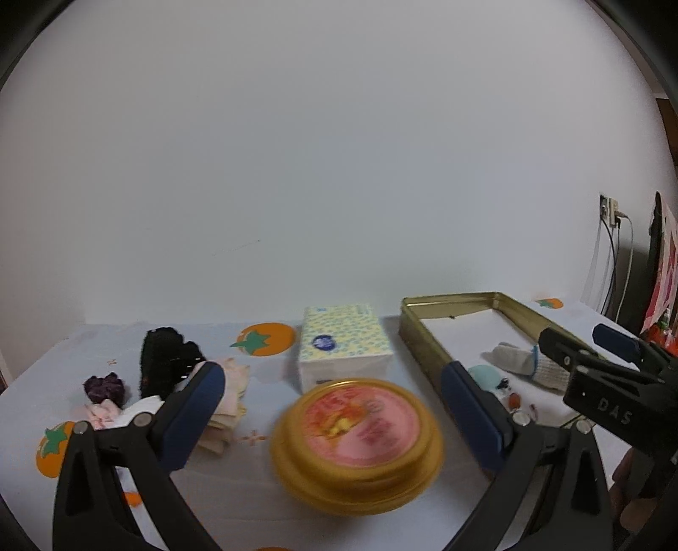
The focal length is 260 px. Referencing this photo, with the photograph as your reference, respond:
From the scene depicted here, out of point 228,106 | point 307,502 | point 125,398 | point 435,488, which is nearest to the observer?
point 307,502

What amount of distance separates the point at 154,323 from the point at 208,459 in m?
0.345

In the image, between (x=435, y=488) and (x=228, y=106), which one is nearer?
(x=435, y=488)

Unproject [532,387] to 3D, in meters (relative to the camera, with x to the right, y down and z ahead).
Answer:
(0.226, 0.110, 0.210)

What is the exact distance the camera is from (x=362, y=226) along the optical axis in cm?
38.3

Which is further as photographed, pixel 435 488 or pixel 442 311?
pixel 442 311

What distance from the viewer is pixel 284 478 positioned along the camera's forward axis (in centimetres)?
12.6

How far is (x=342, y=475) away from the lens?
11.3 cm

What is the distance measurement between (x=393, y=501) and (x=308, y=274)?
33.6 centimetres

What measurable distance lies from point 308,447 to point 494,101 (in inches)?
22.26

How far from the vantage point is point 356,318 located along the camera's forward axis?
301 mm

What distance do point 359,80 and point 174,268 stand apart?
0.425m

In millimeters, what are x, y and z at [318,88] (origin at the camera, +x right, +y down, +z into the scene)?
(-19, -300, 301)

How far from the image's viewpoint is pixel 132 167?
1.007 ft

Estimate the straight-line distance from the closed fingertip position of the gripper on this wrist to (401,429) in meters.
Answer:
0.071

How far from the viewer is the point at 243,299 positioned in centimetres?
40.6

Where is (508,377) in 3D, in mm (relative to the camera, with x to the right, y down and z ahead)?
(207, 102, 237)

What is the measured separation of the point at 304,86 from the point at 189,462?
1.562ft

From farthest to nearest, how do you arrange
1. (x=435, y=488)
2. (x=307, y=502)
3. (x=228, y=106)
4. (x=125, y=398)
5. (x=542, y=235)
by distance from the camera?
(x=542, y=235) → (x=228, y=106) → (x=125, y=398) → (x=435, y=488) → (x=307, y=502)

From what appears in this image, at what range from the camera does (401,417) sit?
0.500 feet

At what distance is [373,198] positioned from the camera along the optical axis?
1.213 feet

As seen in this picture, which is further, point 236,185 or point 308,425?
point 236,185

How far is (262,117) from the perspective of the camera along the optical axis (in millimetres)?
312

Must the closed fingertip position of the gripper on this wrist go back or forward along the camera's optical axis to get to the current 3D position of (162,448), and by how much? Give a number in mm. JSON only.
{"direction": "back", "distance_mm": 77}

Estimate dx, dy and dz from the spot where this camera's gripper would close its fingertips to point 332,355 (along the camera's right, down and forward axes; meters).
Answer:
(0.002, 0.026, 0.104)

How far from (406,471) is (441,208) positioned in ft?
1.247

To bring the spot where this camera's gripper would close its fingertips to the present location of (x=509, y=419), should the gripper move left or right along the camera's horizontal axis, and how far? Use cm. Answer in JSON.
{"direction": "right", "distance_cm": 5.7}
